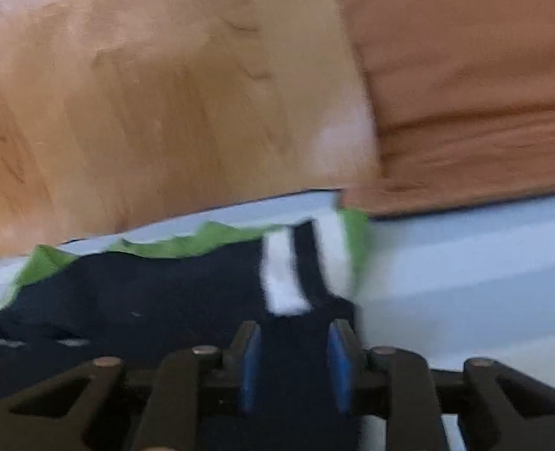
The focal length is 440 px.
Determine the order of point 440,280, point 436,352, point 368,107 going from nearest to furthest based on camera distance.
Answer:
point 436,352 < point 440,280 < point 368,107

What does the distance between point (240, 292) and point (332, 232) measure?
89mm

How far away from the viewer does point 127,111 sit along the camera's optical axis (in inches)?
20.29

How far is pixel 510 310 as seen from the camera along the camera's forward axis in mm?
213

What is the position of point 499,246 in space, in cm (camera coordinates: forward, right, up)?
(27.3, 14.9, -1.4)

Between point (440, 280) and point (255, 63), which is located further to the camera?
point (255, 63)

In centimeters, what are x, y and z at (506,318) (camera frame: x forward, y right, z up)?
(21.0, 12.1, -4.9)

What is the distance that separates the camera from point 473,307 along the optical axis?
0.747ft

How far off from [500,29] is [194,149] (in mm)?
379

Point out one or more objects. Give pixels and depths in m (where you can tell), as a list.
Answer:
- white band [283,273]
- brown cushion [492,80]: 0.418 m

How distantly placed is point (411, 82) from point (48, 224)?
1.736ft

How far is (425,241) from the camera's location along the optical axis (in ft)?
1.02

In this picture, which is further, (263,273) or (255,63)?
(255,63)

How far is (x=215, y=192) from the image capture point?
54.2 centimetres

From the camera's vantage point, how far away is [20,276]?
424mm

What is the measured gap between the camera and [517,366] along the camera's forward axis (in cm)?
17.8

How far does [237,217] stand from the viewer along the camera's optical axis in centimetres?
49.7

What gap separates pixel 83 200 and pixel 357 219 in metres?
0.41
